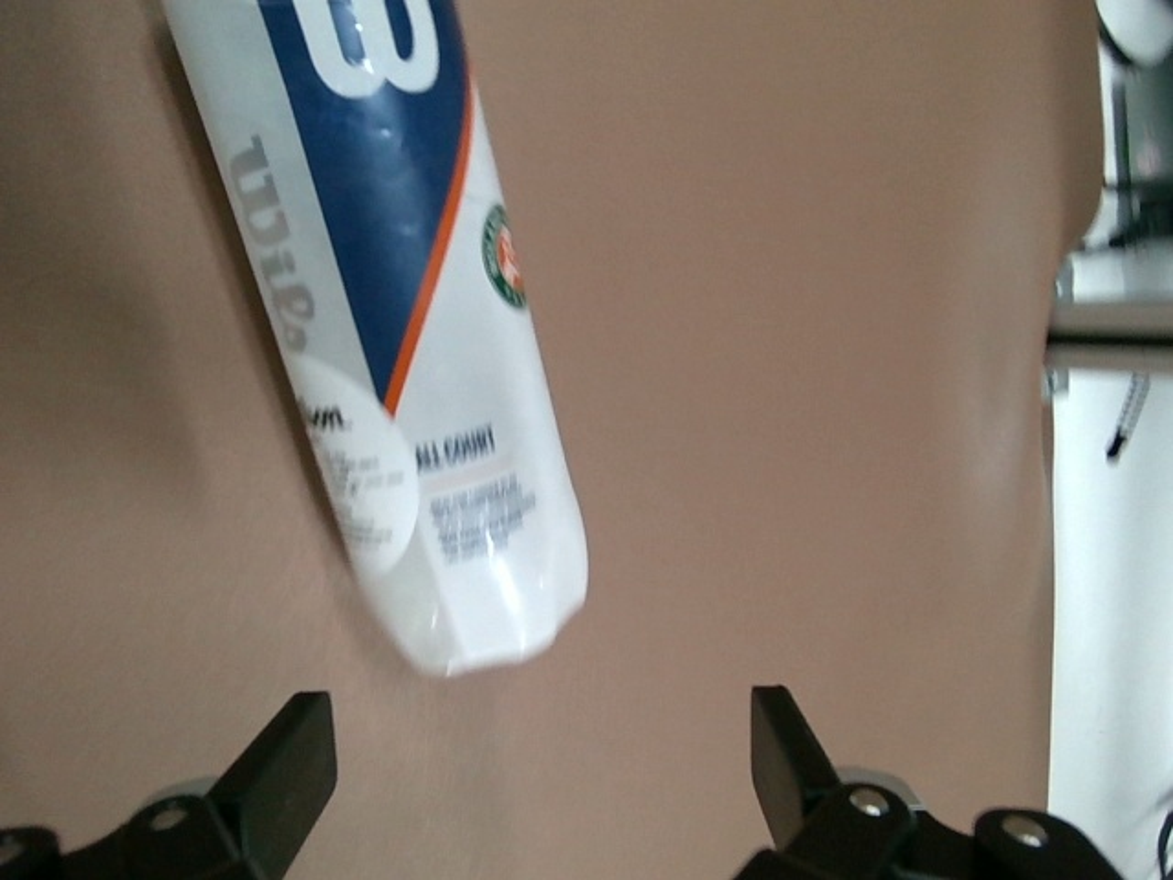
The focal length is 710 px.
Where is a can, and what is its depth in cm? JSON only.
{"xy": [394, 351], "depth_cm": 19.8}
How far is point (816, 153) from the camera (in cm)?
33.3
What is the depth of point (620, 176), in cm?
28.8
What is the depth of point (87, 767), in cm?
23.1
